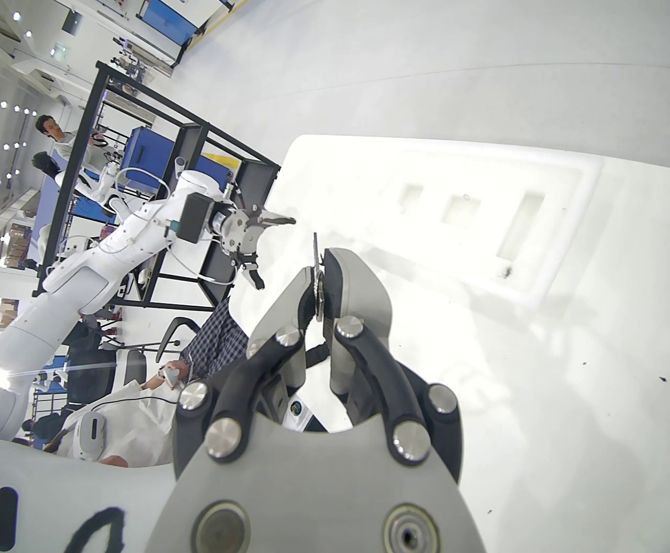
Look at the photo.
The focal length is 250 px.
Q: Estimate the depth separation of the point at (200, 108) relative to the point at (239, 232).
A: 297.9 centimetres.
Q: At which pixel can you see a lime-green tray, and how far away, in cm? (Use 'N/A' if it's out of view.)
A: N/A
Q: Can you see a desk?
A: Yes.
